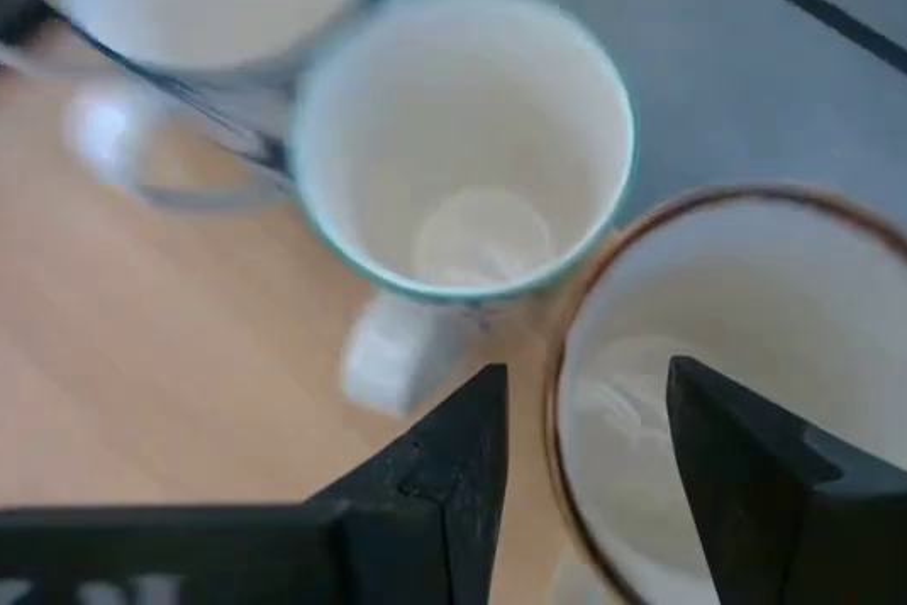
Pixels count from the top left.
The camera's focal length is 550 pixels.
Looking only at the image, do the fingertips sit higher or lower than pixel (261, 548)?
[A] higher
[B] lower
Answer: A
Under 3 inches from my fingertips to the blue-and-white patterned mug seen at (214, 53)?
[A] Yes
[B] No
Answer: B
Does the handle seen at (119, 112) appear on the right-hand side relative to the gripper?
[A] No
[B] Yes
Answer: A
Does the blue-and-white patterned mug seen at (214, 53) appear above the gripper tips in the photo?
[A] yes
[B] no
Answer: A
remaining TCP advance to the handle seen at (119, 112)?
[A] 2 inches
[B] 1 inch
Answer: A
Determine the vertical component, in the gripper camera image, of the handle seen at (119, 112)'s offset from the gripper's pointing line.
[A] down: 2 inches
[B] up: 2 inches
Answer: B
